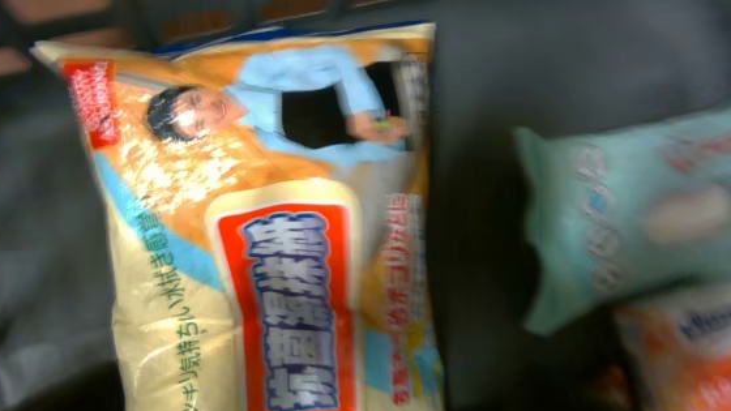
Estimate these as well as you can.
### Is the gripper to the right or left of the wipes packet @ (629,222) in the image?
left

### Left or right: which lateral move takes the gripper toward the printed snack bag @ (675,325)?
right

### On the screen, which way vertically is the printed snack bag @ (675,325) from the wipes packet @ (629,222)? Up or down?
down

### i'm wondering: would 27mm forward take the fingertips past the printed snack bag @ (675,325)? Reply YES or NO.
NO

